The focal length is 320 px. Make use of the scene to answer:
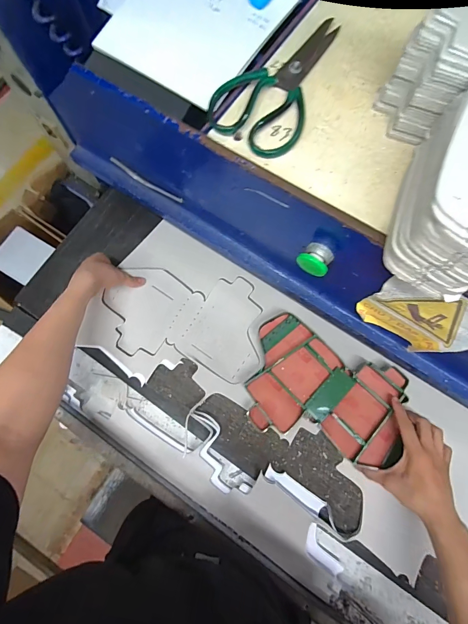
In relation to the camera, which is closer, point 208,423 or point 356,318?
point 356,318

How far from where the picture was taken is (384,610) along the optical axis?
1.718 feet

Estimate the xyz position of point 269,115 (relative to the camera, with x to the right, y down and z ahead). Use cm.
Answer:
(4.0, -22.3, 36.7)

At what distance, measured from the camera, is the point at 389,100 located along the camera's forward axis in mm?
358

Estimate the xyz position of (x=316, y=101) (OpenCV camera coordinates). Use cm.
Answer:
(9.5, -24.4, 37.5)

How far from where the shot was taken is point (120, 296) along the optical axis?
23.99 inches

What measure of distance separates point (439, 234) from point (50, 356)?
1.452 ft

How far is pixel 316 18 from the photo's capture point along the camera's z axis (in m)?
0.40

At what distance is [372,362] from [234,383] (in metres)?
0.25

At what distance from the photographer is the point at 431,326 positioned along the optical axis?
39.6cm

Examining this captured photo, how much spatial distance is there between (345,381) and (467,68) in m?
0.43

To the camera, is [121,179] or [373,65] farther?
[121,179]

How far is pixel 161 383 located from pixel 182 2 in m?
0.57

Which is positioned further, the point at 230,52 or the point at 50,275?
the point at 50,275

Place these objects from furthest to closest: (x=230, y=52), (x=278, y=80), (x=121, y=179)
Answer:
1. (x=121, y=179)
2. (x=230, y=52)
3. (x=278, y=80)

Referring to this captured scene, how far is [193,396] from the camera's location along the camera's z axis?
589 millimetres

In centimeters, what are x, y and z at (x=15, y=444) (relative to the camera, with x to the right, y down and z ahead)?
(-22.6, 13.7, 33.5)

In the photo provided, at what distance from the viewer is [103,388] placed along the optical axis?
2.025ft

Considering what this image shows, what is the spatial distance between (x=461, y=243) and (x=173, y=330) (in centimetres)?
47.6

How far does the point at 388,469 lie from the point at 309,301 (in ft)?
0.95

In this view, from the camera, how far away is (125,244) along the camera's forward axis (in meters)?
0.68

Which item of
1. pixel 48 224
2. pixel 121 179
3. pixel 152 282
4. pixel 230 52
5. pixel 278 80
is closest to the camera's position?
pixel 278 80

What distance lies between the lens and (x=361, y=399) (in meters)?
0.55
